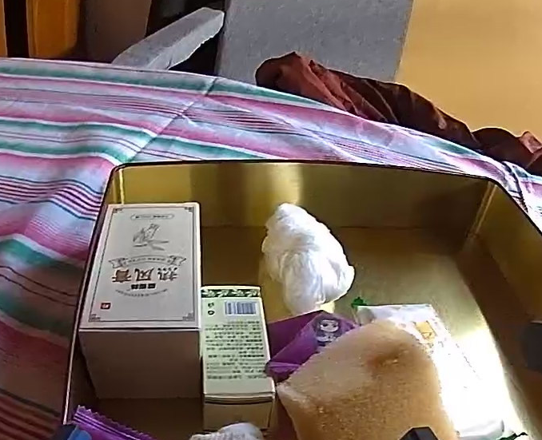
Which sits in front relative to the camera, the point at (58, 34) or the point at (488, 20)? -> The point at (488, 20).
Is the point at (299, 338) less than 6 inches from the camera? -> No.
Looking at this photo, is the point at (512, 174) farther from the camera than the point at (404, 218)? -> Yes.
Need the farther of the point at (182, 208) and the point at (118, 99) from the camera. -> The point at (118, 99).
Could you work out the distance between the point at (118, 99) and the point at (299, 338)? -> 15.3 inches.
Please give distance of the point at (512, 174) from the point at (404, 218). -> 8.2 inches.
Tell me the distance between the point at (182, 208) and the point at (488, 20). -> 35.6 inches.
